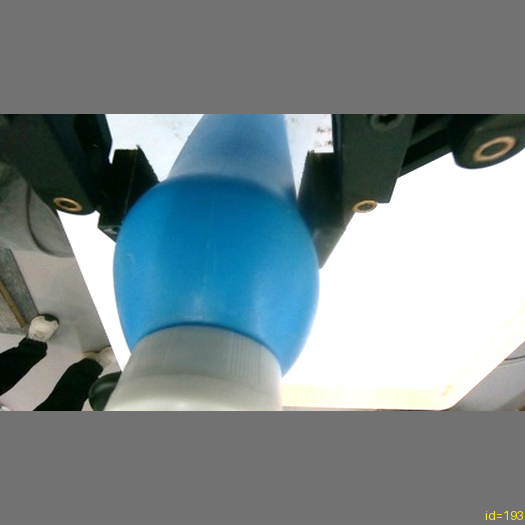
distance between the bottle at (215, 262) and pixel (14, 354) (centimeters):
149.7
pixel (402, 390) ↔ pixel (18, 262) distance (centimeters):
132.2
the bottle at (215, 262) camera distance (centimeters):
5.2
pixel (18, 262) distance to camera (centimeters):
102.0
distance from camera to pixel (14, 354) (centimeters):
109.4
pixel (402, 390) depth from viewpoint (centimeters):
47.9
